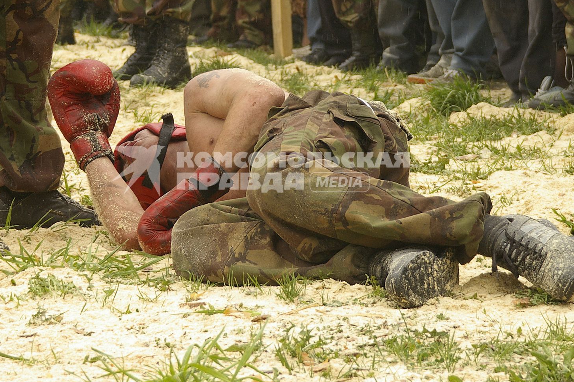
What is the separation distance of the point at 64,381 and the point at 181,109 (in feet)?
20.1

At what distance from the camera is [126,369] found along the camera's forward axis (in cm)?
315

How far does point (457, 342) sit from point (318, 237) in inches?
35.5

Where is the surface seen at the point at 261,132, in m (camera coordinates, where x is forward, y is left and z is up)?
(4.71, 0.08, 0.18)

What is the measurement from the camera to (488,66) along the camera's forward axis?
9.84m

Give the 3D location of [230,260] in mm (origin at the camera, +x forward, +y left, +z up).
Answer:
(4368, 161, -198)

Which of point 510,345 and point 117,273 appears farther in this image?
point 117,273

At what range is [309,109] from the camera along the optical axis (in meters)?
4.68

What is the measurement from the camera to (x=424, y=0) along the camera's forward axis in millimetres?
10910

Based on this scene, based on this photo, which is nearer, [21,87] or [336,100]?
[336,100]

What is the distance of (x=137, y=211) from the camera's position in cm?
522

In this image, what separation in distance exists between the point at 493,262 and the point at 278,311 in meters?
0.67

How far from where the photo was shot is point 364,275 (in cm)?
413

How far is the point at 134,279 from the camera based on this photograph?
175 inches

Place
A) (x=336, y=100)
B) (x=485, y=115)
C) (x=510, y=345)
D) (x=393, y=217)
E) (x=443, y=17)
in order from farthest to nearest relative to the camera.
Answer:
(x=443, y=17) → (x=485, y=115) → (x=336, y=100) → (x=393, y=217) → (x=510, y=345)

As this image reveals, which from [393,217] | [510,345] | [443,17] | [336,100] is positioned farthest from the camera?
[443,17]

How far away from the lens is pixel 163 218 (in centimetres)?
494

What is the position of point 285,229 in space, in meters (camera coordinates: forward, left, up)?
(4.17, 0.01, -0.10)

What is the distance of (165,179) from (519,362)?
8.28 ft

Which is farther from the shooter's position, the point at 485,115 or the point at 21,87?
the point at 485,115

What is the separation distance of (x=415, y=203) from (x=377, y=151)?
699 millimetres

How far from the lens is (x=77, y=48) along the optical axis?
1210 cm

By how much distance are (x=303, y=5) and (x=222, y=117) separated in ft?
29.5
